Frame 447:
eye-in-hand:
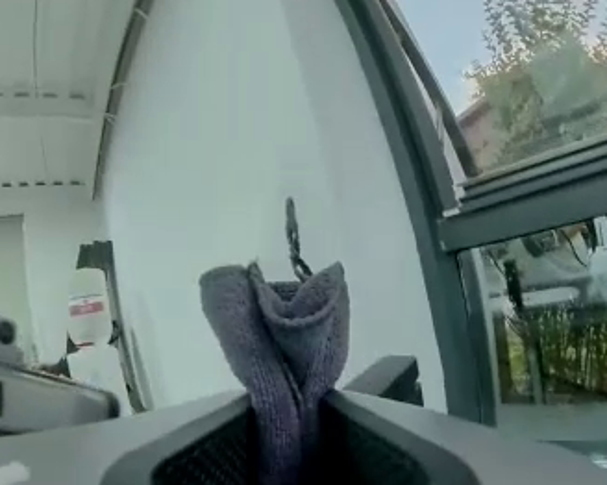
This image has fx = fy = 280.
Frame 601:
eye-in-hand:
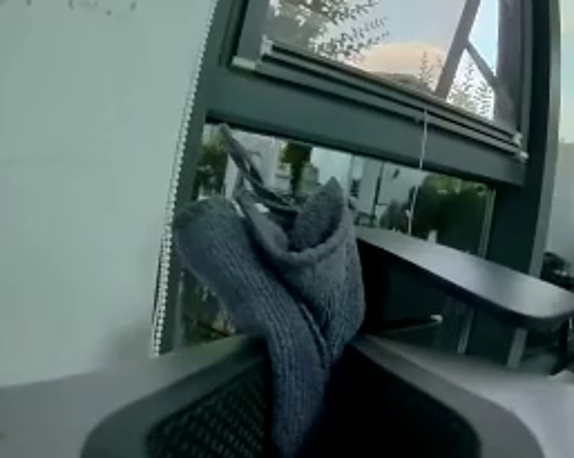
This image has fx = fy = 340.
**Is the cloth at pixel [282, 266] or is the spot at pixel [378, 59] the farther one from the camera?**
spot at pixel [378, 59]

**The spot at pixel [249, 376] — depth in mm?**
91

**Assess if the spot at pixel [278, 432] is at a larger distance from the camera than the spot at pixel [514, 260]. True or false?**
False

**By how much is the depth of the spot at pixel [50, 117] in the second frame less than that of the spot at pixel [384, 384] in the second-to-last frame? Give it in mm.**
71

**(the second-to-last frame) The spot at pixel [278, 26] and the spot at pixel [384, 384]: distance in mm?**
592

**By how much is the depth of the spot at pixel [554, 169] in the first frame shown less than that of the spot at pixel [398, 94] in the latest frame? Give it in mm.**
147

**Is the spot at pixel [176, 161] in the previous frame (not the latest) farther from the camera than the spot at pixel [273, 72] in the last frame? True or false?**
True

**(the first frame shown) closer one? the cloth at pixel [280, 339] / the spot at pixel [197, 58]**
cloth at pixel [280, 339]

